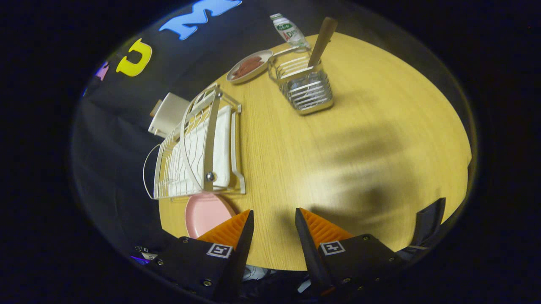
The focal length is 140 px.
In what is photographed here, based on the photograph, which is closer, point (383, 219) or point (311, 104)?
point (383, 219)

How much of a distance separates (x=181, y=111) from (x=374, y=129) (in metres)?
0.713

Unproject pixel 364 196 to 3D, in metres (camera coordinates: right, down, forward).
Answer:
(0.117, 0.059, 0.147)

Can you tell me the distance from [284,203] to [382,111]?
0.762 feet

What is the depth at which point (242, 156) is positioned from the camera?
28.3cm

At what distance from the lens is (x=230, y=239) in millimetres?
82

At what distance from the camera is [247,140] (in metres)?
0.291

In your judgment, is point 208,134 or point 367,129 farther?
point 208,134

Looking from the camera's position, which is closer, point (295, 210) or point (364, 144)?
point (364, 144)

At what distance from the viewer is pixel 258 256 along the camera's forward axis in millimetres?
194

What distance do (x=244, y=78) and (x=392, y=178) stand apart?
459mm

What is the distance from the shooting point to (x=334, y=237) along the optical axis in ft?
0.261

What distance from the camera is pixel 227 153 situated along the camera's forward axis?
0.278 meters

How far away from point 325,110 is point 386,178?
158 mm

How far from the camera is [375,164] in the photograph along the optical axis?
15.1cm

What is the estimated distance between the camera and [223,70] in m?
0.546

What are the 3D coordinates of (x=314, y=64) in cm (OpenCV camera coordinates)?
(5.0, -13.5, 13.2)
